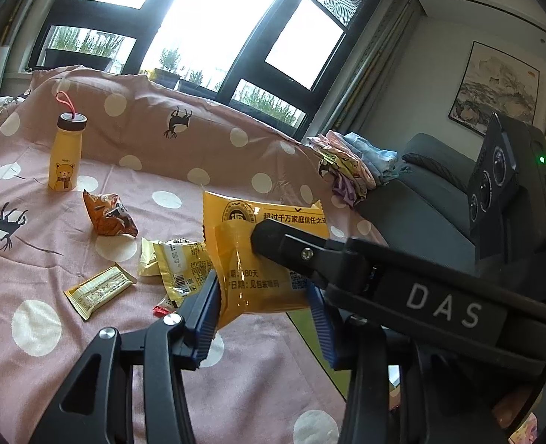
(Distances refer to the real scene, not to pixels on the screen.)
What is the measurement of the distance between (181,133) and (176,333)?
2.031 feet

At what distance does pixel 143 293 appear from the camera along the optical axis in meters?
0.244

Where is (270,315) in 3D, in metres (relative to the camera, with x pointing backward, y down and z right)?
(-0.318, 0.138, -0.004)

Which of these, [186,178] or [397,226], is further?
[397,226]

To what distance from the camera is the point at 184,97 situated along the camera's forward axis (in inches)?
23.29

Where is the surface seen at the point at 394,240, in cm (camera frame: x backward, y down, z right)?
(-83.4, 7.8, 49.3)

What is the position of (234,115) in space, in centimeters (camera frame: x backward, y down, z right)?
(-69.3, -35.1, -12.6)

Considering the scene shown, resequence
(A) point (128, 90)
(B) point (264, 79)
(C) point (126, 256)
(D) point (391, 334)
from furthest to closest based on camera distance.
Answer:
(B) point (264, 79), (A) point (128, 90), (C) point (126, 256), (D) point (391, 334)

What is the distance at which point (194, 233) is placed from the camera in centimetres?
40.4

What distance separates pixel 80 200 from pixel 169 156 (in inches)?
12.13

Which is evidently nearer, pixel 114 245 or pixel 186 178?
pixel 114 245

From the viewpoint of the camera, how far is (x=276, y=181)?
74.0 cm

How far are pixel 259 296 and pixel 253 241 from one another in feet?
0.090

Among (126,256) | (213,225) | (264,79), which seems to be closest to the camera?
(213,225)

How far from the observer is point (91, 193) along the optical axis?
1.078ft

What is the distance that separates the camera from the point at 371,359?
0.055 m

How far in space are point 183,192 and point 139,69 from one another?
93.3 cm

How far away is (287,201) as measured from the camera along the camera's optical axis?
732mm

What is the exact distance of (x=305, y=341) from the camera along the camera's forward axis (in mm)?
295

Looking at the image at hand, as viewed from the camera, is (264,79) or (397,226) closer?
(397,226)

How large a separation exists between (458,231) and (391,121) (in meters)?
0.939

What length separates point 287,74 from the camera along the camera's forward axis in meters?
1.277

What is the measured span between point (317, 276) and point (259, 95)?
1.497 m
